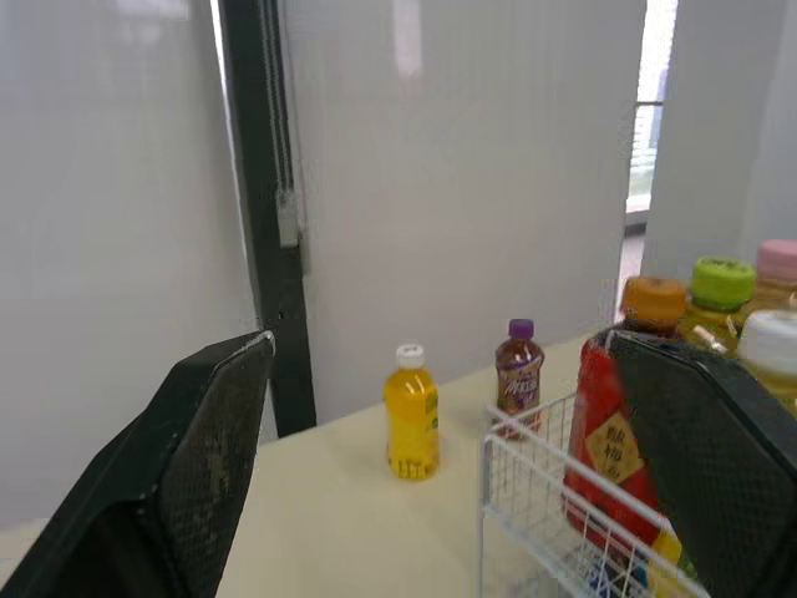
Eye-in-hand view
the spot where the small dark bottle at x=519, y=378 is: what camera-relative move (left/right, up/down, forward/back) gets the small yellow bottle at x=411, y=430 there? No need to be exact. 129mm right, 47mm up and 57mm forward
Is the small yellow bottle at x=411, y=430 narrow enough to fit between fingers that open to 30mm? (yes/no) no
